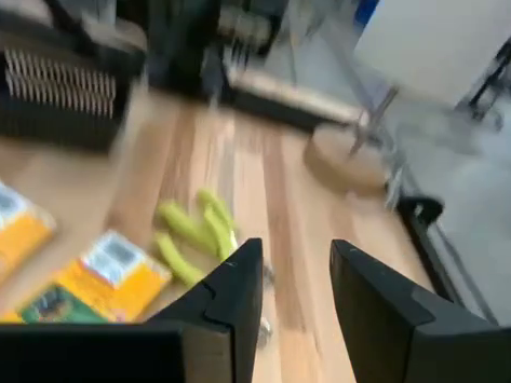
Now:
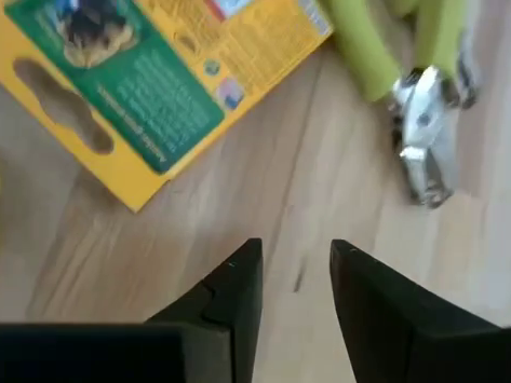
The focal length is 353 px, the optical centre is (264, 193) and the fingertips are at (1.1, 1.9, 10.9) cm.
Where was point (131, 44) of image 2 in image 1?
[68, 309]
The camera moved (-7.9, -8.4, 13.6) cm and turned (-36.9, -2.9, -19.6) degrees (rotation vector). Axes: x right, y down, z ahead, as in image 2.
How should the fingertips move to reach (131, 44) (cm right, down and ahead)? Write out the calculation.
Match in image 1: (68, 309)
Lens distortion: too large to triangulate
Estimated depth ≈ 10.9 cm
Right of the camera = (x − centre x) × depth ÷ focal length = (131 − 264) × 10.9 ÷ 353 = -4.1 cm
Down from the camera = (y − centre y) × depth ÷ focal length = (44 − 193) × 10.9 ÷ 353 = -4.6 cm
From the fingertips = (right, down, depth) − fingertips = (-4.1, -4.6, 10.9) − (1.1, 1.9, 10.9) = (-5.2, -6.5, 0.0) cm
Would the fingertips close on that exact spot? no
